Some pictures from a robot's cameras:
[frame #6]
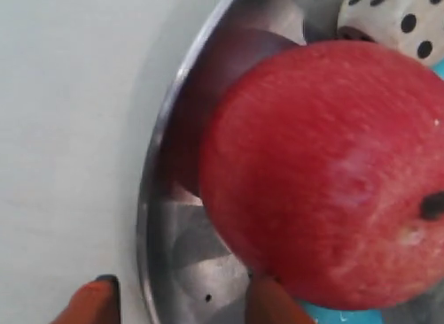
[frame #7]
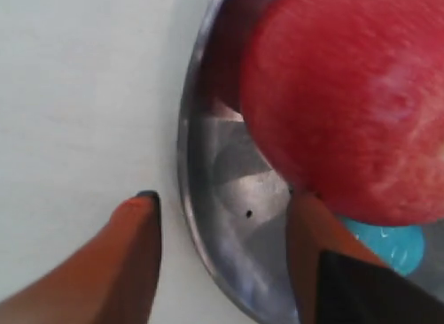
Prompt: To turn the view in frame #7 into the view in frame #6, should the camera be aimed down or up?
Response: up

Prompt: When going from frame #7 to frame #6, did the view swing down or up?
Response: up

